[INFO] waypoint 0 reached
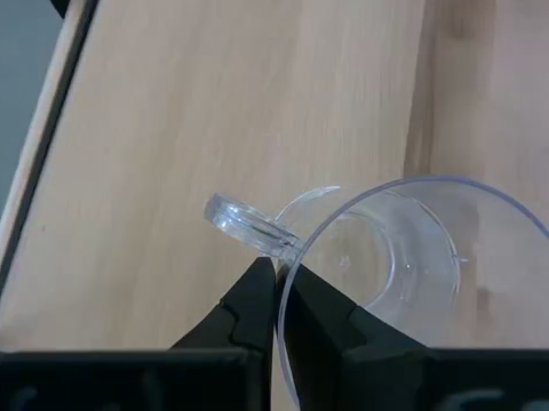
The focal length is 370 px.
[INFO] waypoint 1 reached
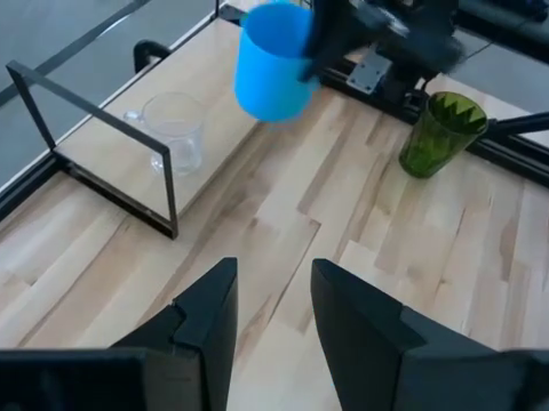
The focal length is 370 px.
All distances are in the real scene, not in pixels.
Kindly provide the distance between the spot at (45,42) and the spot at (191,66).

~183 centimetres

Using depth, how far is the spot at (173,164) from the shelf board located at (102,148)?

~11 centimetres

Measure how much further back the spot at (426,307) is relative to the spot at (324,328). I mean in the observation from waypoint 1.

~43 centimetres

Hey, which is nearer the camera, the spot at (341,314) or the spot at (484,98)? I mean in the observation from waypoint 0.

the spot at (341,314)

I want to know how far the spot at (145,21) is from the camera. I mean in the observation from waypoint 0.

~26 centimetres

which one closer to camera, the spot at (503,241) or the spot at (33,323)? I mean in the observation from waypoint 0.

the spot at (33,323)

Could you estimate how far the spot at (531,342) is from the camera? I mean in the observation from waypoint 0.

~25 centimetres

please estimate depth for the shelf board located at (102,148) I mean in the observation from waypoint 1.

~51 centimetres

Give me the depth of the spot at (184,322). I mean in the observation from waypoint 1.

~7 centimetres

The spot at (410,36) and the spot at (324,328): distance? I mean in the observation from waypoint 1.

~26 centimetres

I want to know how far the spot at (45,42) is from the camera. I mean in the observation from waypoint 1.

~194 centimetres

